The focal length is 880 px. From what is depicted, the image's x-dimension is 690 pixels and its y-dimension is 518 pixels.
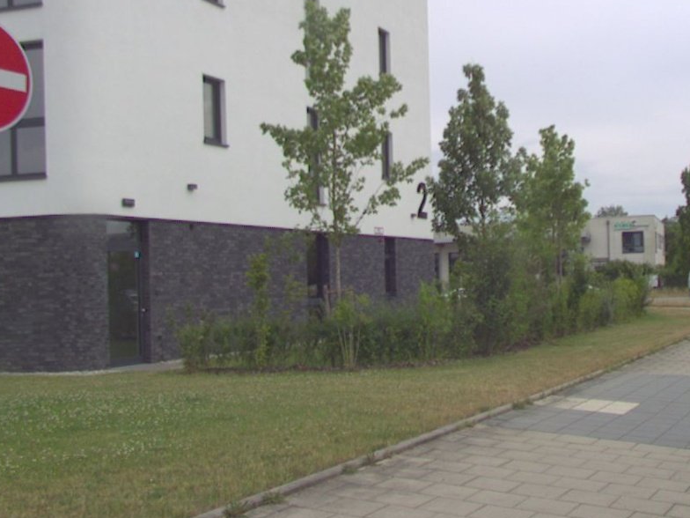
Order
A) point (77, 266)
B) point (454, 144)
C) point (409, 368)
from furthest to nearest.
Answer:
point (454, 144), point (77, 266), point (409, 368)

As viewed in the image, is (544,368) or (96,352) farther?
(96,352)

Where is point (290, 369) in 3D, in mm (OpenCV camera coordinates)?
(-870, 1777, 14520)

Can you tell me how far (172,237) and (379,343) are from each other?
636 centimetres

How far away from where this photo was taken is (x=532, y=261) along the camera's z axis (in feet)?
61.3

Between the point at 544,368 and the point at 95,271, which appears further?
the point at 95,271

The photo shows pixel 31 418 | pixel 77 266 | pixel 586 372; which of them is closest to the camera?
pixel 31 418

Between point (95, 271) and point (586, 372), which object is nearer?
point (586, 372)

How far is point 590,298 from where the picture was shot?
2398 centimetres

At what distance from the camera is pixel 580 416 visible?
363 inches

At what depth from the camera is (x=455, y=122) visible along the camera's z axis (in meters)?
22.0

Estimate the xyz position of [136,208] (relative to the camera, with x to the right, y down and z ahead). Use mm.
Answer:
(-4134, -977, 17830)

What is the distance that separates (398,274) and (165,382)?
14.9 meters

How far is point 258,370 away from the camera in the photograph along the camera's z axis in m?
14.3

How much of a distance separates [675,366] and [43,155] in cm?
1229

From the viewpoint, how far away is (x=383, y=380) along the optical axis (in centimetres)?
1247

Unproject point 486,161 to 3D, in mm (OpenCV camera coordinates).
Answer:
(3488, -2302, 21341)

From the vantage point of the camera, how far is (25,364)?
55.4 feet

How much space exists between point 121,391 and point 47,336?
4.88m

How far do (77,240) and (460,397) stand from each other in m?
9.19

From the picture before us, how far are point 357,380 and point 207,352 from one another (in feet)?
11.2

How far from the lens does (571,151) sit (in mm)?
27861

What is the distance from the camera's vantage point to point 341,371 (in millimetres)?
13782
